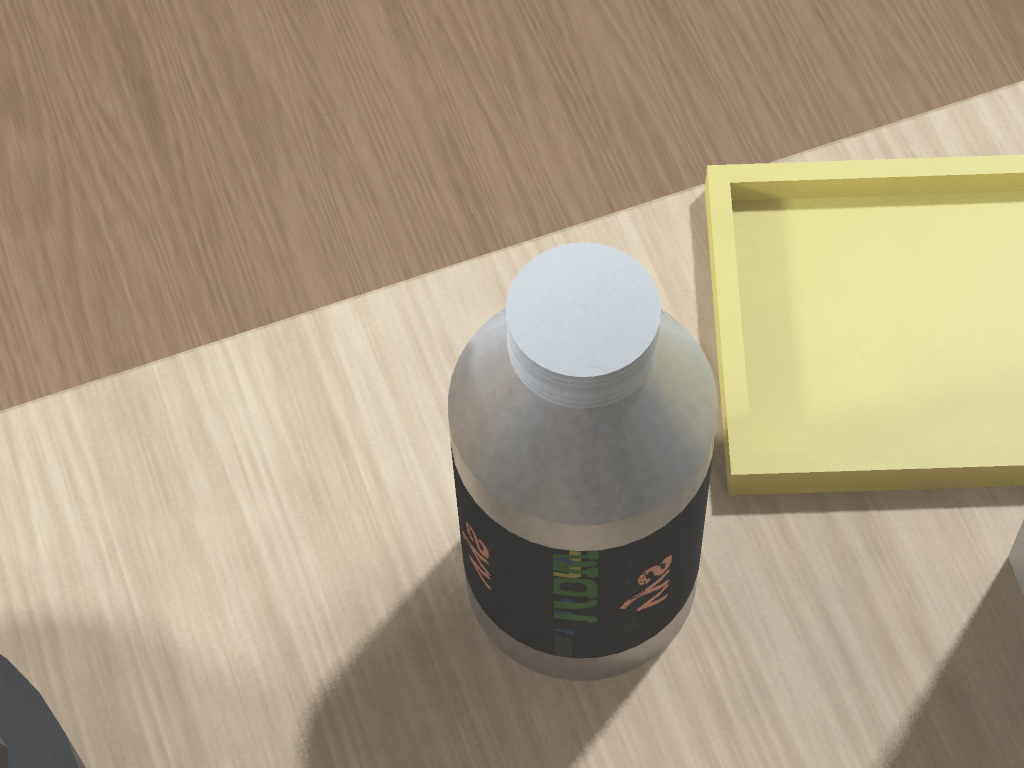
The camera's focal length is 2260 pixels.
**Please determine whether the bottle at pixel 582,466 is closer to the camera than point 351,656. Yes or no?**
Yes

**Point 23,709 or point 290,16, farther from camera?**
Point 290,16

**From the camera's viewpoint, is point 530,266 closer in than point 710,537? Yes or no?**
Yes

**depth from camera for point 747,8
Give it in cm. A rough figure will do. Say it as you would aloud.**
One hundred fifty-nine centimetres

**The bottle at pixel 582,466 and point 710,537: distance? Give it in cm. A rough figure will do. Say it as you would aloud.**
Eleven centimetres

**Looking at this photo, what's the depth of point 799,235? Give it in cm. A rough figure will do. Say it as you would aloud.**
Fifty-nine centimetres

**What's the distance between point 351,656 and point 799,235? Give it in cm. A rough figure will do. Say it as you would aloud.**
Sixteen centimetres

